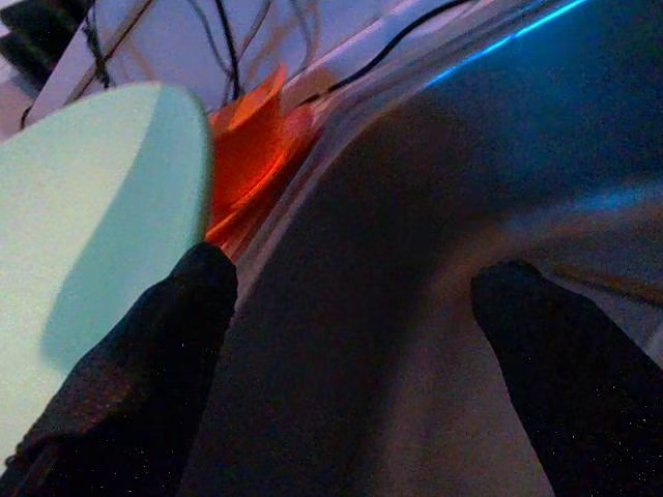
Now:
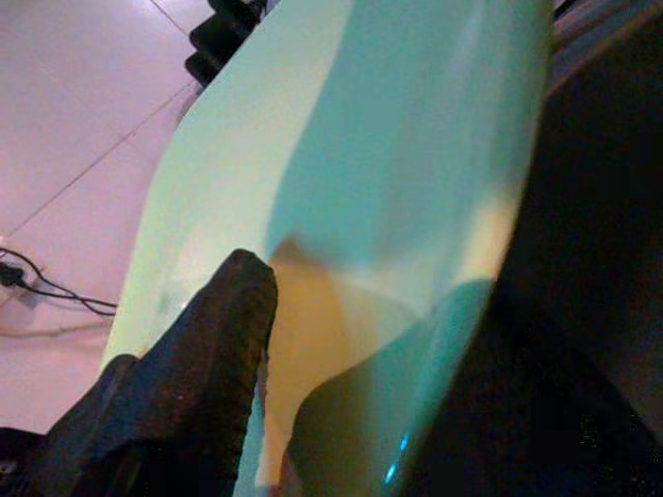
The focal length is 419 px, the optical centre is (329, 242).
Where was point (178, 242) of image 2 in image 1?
out of view
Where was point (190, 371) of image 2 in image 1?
on the gripper
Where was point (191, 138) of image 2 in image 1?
out of view
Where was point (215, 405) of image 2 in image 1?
on the gripper
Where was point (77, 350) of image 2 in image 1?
out of view
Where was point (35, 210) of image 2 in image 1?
out of view
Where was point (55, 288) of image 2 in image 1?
out of view
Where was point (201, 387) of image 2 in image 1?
on the gripper
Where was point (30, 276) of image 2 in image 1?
out of view
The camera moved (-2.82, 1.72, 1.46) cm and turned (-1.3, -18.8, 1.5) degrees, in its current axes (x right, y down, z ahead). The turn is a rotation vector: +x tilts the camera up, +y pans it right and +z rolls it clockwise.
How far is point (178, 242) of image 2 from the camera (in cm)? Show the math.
Same point in image 1: out of view, so can't triangulate
Depth ≈ 19.5 cm
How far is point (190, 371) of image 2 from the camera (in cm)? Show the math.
Same point in image 1: it moves with the camera, so can't triangulate
Depth ≈ 6.2 cm
